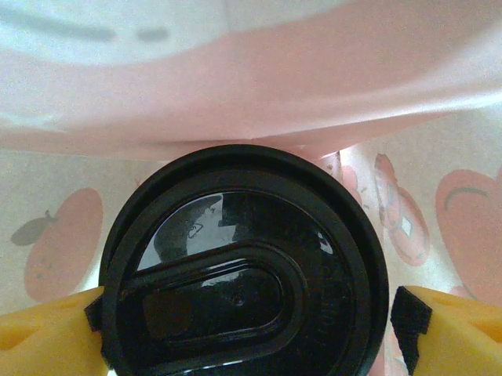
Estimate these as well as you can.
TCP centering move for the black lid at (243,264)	0.4cm to the left, 1.3cm up
